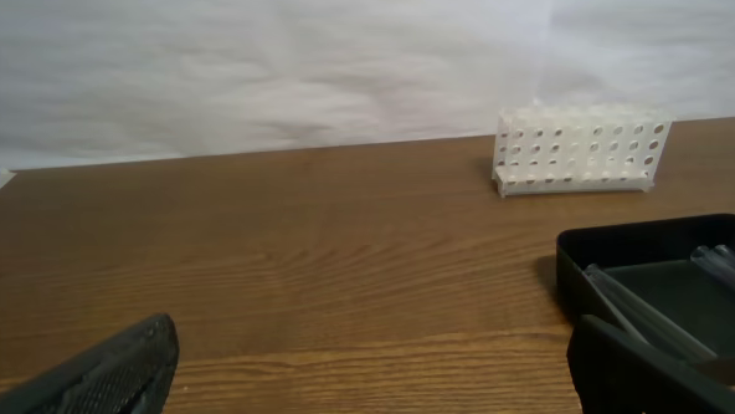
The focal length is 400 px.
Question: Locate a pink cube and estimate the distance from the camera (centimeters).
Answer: I don't see the pink cube anywhere in the frame.

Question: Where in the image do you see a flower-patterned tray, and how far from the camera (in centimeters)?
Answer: I can't spot any flower-patterned tray.

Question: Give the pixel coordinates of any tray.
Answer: x=658, y=230

